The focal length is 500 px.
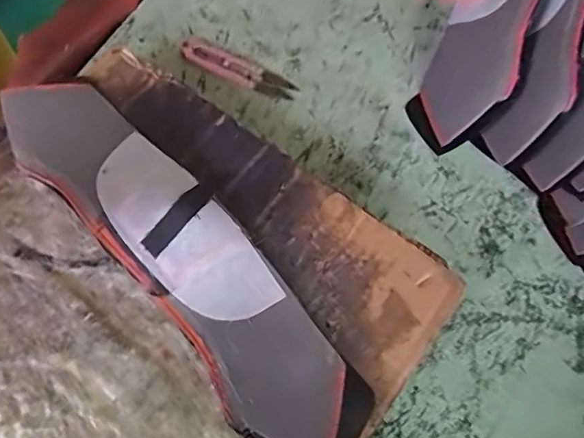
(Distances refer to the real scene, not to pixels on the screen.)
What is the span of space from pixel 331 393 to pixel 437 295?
0.306ft

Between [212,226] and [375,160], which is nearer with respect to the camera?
[212,226]

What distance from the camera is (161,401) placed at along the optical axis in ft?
0.944

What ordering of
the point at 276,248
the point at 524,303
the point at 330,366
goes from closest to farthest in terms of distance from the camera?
the point at 330,366 → the point at 276,248 → the point at 524,303

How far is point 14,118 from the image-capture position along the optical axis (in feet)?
1.115

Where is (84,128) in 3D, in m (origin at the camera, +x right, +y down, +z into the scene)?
(-0.147, -0.064, 0.346)

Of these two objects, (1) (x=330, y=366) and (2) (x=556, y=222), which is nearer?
(1) (x=330, y=366)

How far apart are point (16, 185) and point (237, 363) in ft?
0.629

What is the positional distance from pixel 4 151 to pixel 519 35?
367mm

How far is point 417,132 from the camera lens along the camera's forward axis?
40.3 cm

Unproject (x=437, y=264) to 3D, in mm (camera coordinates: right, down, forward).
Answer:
(95, 30, 333)

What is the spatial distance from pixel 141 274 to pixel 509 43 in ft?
0.978

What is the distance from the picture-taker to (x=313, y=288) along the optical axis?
322 millimetres

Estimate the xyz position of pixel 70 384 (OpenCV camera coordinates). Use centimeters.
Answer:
(-13.1, 9.8, 28.6)

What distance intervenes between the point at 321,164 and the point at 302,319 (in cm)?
13.4

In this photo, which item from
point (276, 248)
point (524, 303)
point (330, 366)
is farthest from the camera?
point (524, 303)

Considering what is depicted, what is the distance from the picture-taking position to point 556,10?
0.367 metres

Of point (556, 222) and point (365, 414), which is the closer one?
point (365, 414)

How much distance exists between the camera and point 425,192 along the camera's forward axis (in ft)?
1.283

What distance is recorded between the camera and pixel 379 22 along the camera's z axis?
44.5cm

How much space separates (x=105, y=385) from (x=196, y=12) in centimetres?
31.5

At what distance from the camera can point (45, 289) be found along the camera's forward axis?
304 mm

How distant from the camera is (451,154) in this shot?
404mm
